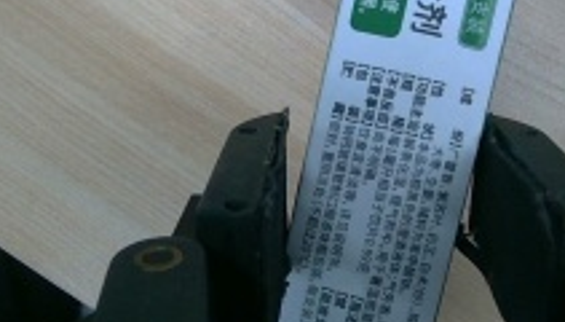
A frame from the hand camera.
The camera depth at the surface at (427, 299) is 9.2 cm.
Seen from the camera, the green-and-white medicine box seen at (413, 57) lies at a depth of 8.7 cm.
The surface at (445, 33) sits 8.5 cm from the camera.
The estimated distance from the surface at (6, 38) to the green-and-white medicine box seen at (413, 57) is 15.9 cm.
The range from the camera to the surface at (220, 234) is 7.5 cm.
Seen from the camera, the surface at (6, 38) lies at a depth of 19.8 cm.
The distance separating the surface at (124, 183) and the surface at (427, 299) is roughly 13.0 cm.
In the real scene, the surface at (445, 33) and the surface at (84, 140) are separated by 14.4 cm, point to point.
